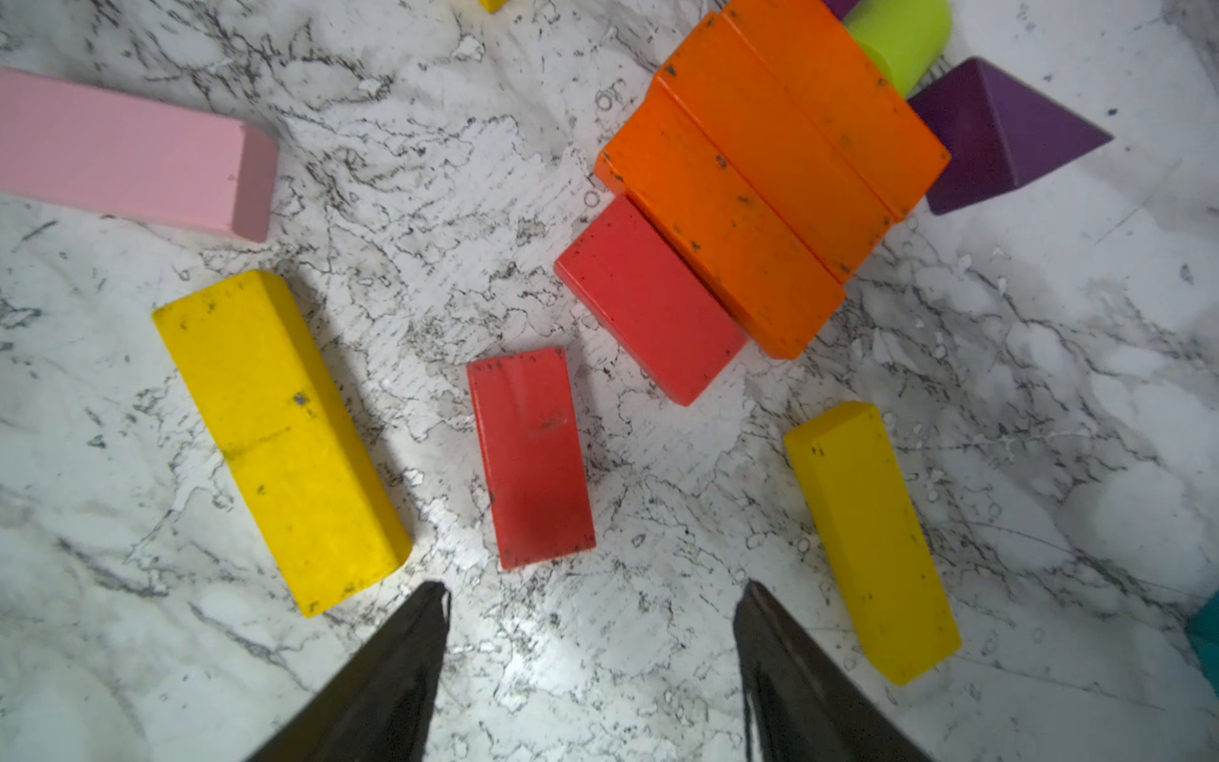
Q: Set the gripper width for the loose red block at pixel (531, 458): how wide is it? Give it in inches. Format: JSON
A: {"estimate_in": 1.2}
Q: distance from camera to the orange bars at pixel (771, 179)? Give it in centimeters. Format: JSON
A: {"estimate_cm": 13.9}
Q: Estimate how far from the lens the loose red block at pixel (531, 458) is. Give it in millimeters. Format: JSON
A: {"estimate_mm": 131}
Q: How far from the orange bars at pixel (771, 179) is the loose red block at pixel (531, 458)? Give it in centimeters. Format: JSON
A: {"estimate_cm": 11.4}
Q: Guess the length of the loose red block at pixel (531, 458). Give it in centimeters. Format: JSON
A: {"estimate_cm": 6.0}
